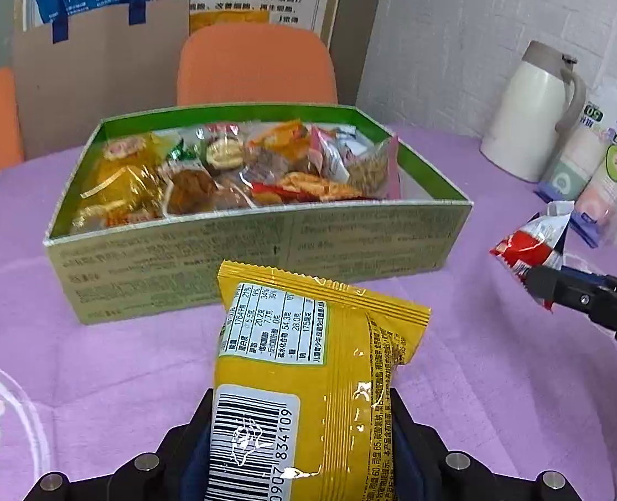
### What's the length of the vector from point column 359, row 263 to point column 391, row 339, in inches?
4.4 in

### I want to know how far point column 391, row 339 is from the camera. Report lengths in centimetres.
12.3 cm

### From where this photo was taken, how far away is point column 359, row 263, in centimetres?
23.2 cm

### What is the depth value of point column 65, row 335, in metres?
0.172 m

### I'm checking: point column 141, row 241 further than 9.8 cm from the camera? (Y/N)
Y

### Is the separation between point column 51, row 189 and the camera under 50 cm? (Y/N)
Y

